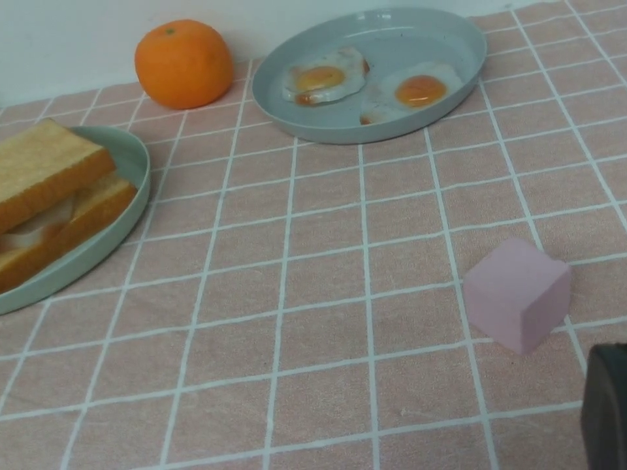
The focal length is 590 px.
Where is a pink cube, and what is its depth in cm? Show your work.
Position in the image: (517, 282)
Edges: (477, 264), (560, 323)
Span in pixels = √((560 − 477)² + (323 − 264)²) = 102 px
Actual span ≈ 4.9 cm
Distance from the camera = focal length × actual span / span in pixels = 590 × 4.9 / 102 = 28.3 cm
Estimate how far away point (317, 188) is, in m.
0.39
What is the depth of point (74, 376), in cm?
31.0
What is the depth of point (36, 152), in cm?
39.8
